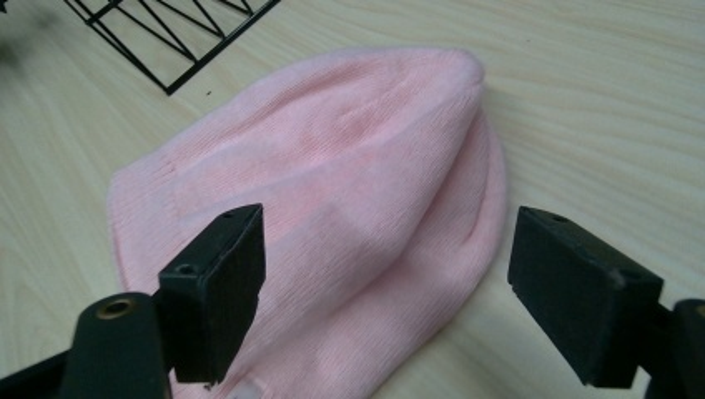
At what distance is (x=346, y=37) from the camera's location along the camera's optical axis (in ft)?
0.854

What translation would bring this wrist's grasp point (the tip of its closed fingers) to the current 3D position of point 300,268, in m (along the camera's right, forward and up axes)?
(-0.030, 0.034, -0.021)

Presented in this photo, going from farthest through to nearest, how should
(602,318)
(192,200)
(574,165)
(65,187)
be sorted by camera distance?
(65,187) → (192,200) → (574,165) → (602,318)

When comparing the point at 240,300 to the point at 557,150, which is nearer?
the point at 240,300

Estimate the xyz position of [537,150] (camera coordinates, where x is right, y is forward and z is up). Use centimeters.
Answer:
(9.4, 18.3, 2.5)

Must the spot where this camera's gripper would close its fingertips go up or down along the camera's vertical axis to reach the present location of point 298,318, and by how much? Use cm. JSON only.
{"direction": "down", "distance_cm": 4.2}

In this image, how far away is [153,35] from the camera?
329 millimetres

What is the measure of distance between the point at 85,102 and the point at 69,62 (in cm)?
7.9

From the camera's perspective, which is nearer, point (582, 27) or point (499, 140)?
point (499, 140)

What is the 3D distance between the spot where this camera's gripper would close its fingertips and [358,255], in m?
0.040

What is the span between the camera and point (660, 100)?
178mm

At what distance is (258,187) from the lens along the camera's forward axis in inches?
7.42

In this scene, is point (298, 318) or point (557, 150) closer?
point (298, 318)

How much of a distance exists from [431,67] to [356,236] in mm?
96

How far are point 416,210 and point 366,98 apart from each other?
2.73 inches

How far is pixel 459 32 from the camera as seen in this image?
234 millimetres

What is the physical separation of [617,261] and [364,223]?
0.095 m

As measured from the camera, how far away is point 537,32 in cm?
21.7

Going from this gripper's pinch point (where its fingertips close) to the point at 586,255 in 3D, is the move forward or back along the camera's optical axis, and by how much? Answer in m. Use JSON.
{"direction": "back", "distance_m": 0.040}

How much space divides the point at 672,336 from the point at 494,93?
0.169 meters

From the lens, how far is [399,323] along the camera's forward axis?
0.513 feet

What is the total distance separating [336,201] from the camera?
0.160 metres

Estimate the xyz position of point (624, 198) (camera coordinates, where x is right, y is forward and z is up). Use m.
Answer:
(0.123, 0.161, 0.000)

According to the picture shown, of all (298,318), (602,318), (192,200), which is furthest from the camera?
(192,200)

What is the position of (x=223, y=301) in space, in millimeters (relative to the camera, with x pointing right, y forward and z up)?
(-25, 71, -20)

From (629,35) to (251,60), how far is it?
0.243 m

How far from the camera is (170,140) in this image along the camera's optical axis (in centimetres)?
22.2
